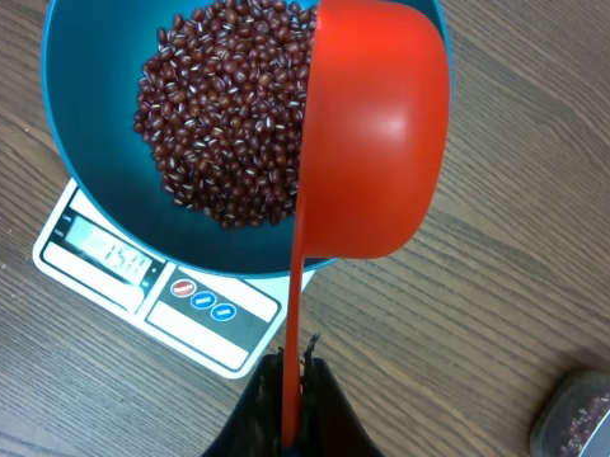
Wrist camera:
- the white scale seen at x=154, y=286 distance from lens: 25.0 centimetres
- the surface at x=538, y=135 vs the surface at x=139, y=52 farther: The surface at x=538, y=135
- distance camera to the blue bowl seen at x=90, y=114: 18.4 centimetres
- direct distance the white scale seen at x=154, y=286–the blue bowl seen at x=90, y=114: 10.9 centimetres
